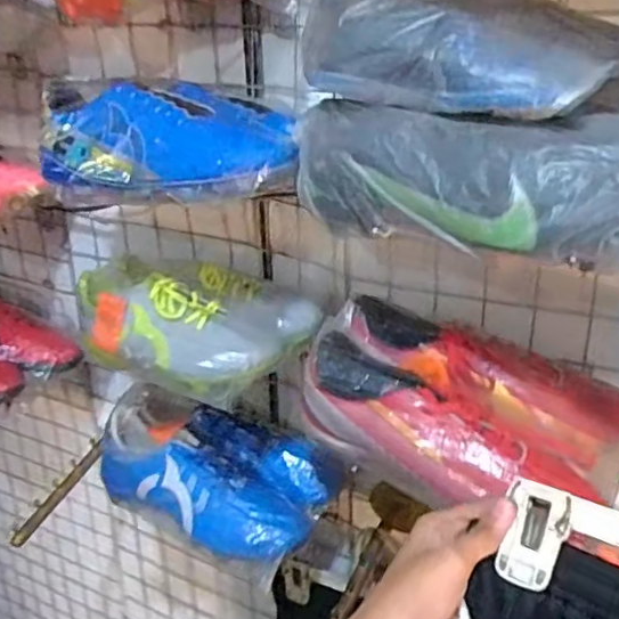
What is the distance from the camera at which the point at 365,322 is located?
605mm

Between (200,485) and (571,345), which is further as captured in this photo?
(200,485)

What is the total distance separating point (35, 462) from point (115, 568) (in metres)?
0.240

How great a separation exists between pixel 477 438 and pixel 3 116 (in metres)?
0.767

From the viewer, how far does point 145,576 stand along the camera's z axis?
114.2cm

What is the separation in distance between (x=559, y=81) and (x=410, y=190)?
0.383 feet

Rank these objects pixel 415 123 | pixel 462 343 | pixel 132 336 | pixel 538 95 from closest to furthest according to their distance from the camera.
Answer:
pixel 538 95, pixel 415 123, pixel 462 343, pixel 132 336

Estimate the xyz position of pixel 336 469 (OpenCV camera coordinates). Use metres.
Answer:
(0.031, 0.178, 0.728)

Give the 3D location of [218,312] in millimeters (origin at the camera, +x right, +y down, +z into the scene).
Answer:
(-89, 3, 636)

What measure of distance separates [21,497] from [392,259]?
3.064 feet

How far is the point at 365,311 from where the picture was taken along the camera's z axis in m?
0.606

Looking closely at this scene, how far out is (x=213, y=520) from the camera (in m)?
0.680

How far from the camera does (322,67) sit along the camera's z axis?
0.486m

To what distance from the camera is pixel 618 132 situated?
0.421 metres

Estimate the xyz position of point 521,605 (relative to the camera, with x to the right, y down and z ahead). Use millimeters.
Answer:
(127, 177, 389)

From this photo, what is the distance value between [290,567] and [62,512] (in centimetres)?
52.4

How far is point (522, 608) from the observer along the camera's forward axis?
38.9 cm

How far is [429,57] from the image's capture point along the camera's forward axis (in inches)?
17.35

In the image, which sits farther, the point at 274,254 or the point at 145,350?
the point at 274,254

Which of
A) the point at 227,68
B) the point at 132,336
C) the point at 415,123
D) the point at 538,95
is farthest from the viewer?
the point at 227,68

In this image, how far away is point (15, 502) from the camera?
125.3cm

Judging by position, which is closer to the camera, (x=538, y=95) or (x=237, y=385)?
(x=538, y=95)

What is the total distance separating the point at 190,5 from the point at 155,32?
6.4 centimetres
